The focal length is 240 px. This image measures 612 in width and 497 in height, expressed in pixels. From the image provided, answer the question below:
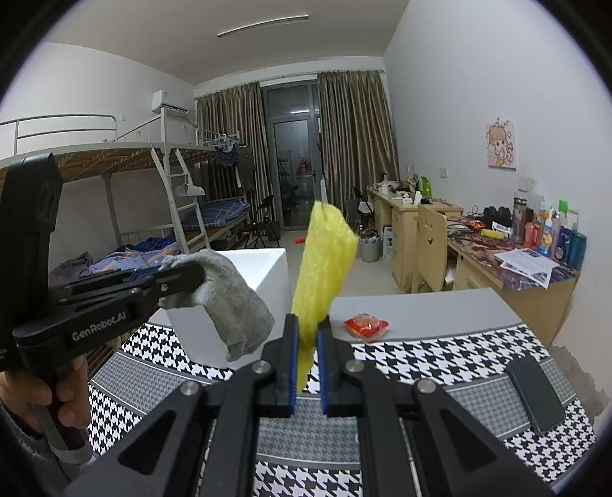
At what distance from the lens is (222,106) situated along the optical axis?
3277 mm

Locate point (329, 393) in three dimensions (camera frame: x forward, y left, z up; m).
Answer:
(0.068, -0.008, -0.043)

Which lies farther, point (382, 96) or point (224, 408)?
point (382, 96)

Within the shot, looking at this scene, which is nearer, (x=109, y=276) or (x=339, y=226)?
(x=339, y=226)

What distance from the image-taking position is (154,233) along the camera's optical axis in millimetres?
2298

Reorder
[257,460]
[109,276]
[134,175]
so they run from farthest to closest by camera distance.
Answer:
1. [134,175]
2. [257,460]
3. [109,276]

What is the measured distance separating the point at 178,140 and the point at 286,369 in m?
4.135

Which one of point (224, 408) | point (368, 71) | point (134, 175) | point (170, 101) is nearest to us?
point (224, 408)

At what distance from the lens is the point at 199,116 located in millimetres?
3354

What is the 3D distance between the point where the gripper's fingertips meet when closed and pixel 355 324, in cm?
32.4

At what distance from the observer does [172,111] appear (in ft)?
8.847

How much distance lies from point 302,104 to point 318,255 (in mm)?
4178

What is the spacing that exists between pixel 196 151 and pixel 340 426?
2.874 m

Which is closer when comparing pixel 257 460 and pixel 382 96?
pixel 257 460

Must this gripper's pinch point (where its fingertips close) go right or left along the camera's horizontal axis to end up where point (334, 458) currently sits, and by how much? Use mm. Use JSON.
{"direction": "right", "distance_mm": 34}

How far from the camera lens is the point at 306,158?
3.689 metres

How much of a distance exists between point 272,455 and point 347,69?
14.340ft

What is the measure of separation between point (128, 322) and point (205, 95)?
4.687m

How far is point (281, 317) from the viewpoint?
15.57 inches

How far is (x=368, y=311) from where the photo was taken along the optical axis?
0.497 meters

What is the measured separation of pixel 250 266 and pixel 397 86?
11.817 ft

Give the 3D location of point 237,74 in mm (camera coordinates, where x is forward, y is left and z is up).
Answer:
(3037, 1207, 3293)

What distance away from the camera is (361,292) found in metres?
2.016

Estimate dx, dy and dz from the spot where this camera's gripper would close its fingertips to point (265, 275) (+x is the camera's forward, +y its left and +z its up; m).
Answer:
(0.204, 0.059, 0.015)

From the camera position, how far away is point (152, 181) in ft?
8.404

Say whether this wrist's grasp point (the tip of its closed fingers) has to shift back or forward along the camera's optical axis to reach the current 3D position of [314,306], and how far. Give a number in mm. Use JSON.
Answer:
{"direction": "back", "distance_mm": 31}

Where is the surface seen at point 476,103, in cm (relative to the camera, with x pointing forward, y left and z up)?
(103.5, -120.0, 111.5)
